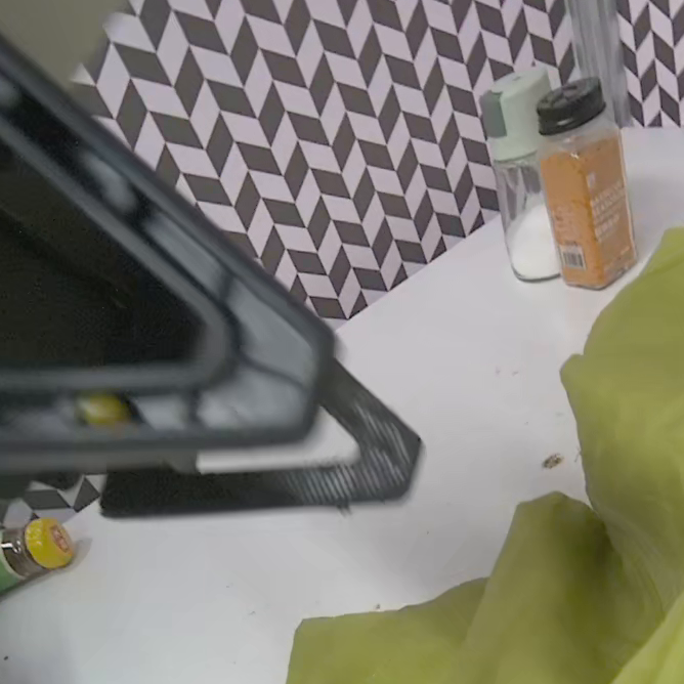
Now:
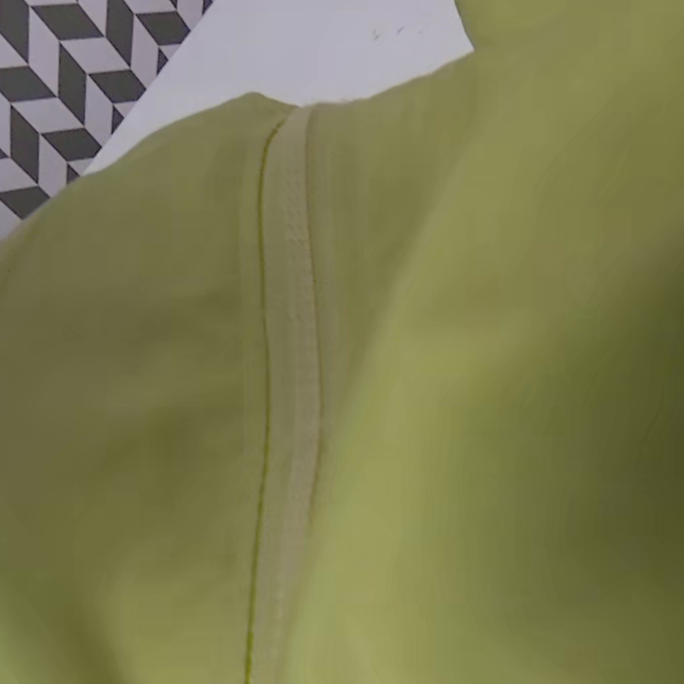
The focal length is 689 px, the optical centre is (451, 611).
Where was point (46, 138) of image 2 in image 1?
hidden
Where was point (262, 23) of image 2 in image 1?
[403, 327]
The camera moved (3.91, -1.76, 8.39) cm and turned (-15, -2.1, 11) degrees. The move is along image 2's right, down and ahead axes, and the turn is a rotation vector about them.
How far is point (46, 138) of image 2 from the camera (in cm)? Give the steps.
In image 1: hidden, so can't triangulate
Depth: about 46.8 cm
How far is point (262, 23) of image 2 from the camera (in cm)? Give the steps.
In image 1: (403, 327)
Lens distortion: small, but non-square pixels can throw off triangulation
Depth: about 41.8 cm
